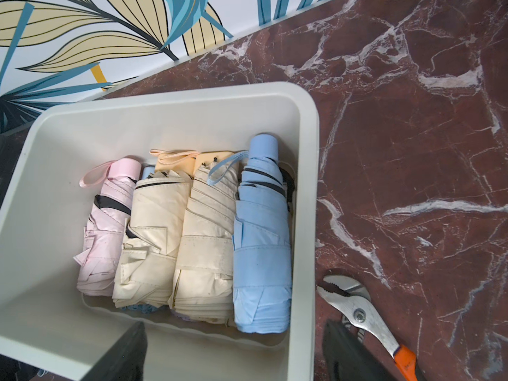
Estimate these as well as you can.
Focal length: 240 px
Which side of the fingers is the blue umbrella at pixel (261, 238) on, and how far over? Roughly 0.7 inches right for the blue umbrella at pixel (261, 238).
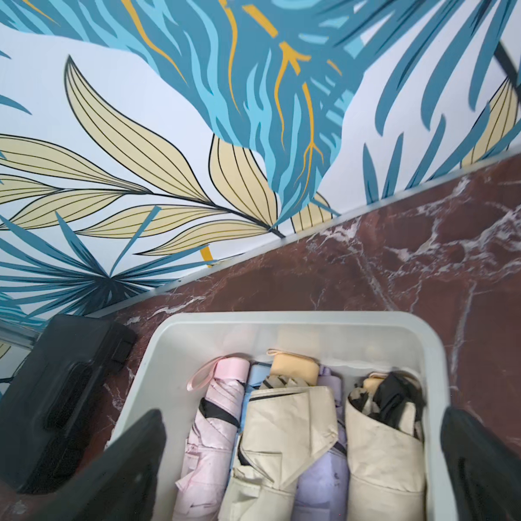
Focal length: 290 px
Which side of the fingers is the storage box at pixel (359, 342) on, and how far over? Roughly 2.0 inches right for the storage box at pixel (359, 342).
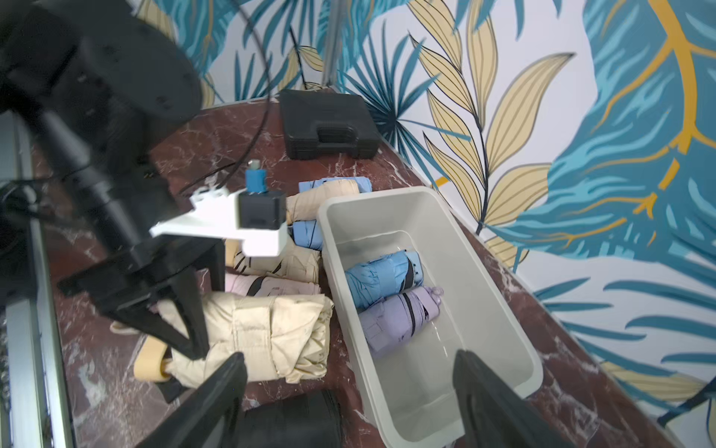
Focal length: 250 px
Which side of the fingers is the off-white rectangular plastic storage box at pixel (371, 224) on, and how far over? Roughly 1.2 inches right for the off-white rectangular plastic storage box at pixel (371, 224).
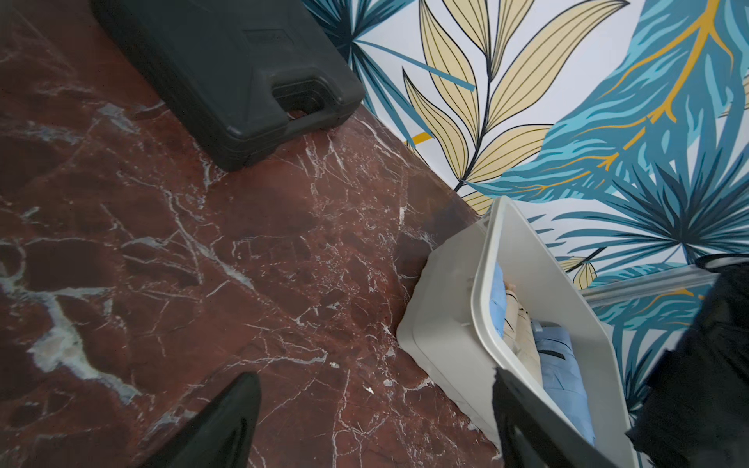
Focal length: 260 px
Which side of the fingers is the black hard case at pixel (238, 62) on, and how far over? Roughly 5.3 inches left for the black hard case at pixel (238, 62).
